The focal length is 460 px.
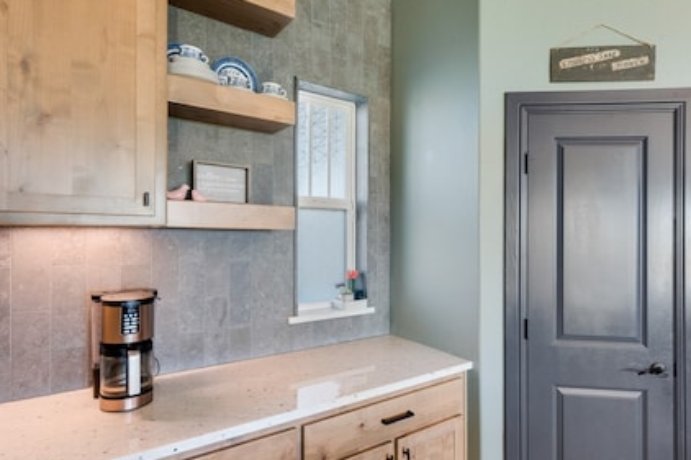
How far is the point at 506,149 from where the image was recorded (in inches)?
78.4

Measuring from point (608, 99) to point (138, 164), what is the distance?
1.87 meters

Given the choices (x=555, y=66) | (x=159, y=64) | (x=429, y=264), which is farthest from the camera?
(x=429, y=264)

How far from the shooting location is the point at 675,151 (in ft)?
5.90

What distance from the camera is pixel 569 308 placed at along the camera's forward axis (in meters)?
1.93

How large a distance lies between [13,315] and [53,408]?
0.35 meters

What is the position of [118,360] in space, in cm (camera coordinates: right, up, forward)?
(-75, -44, 165)

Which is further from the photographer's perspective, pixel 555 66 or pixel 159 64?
pixel 555 66

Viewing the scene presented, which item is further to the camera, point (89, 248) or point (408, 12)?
point (408, 12)

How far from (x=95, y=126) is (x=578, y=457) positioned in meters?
2.29

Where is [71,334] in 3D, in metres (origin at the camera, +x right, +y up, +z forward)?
(-0.99, -0.39, 1.84)

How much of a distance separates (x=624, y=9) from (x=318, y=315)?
205cm

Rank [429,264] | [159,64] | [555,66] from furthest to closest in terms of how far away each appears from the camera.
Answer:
[429,264], [555,66], [159,64]

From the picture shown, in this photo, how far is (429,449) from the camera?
6.36 ft

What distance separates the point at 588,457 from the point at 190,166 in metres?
2.17

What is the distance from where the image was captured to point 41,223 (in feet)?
4.85

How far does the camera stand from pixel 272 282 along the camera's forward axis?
2278 millimetres

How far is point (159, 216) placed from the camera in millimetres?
1650

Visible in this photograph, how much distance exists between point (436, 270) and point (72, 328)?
1.55 m

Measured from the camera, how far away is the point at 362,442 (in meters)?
1.75

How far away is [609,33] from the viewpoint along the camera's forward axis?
1.88m

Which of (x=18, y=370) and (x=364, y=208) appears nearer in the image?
(x=18, y=370)

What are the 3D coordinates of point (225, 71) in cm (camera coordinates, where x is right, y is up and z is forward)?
(-49, 67, 199)
